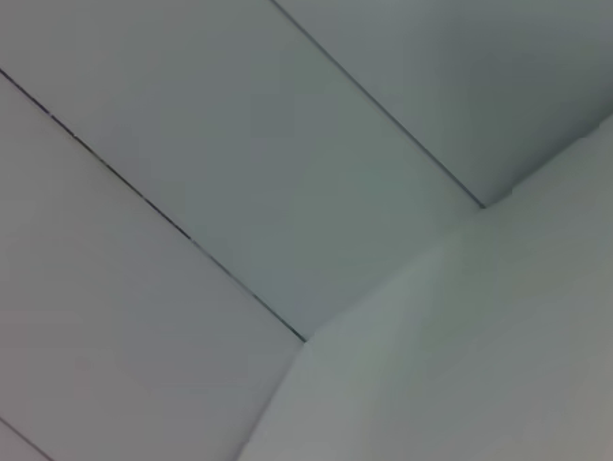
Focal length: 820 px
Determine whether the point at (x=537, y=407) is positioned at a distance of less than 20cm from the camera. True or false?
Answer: false
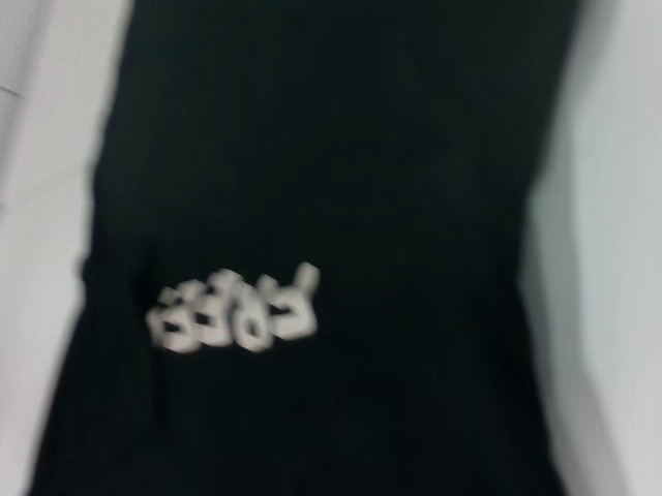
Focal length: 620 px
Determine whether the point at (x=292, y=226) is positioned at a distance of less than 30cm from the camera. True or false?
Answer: false
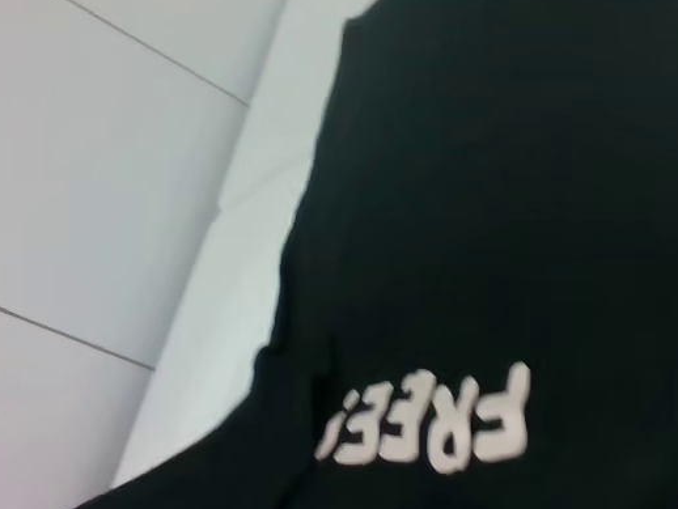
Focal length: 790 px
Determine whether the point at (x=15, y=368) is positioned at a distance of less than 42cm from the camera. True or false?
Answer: false
